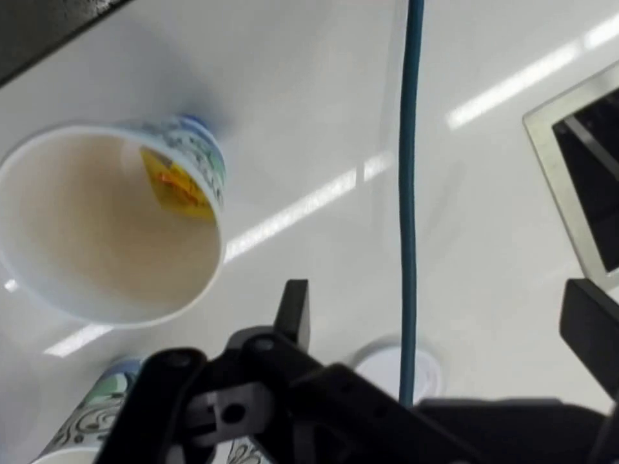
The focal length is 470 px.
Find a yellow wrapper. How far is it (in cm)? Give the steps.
Pixel: (182, 198)
Opposite edges: (141, 149), (199, 218)
Apparent size = sqrt((199 - 141)**2 + (218 - 149)**2) = 90 px
Real size ~ 5.2 cm
Depth = focal length * real size / apparent size = 470 * 5.2 / 90 = 27.2 cm
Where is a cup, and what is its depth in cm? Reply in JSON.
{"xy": [110, 256], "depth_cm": 23.8}
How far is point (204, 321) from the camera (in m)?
0.393
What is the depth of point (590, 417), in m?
0.092
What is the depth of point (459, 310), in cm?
41.9
